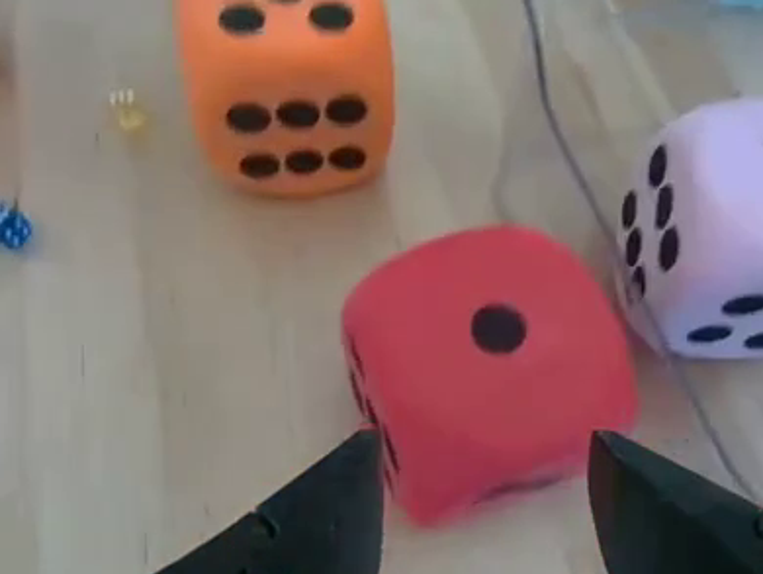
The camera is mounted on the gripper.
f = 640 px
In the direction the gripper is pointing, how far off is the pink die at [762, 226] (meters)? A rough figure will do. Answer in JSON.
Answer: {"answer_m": 0.12}
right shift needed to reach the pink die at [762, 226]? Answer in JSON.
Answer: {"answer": true}
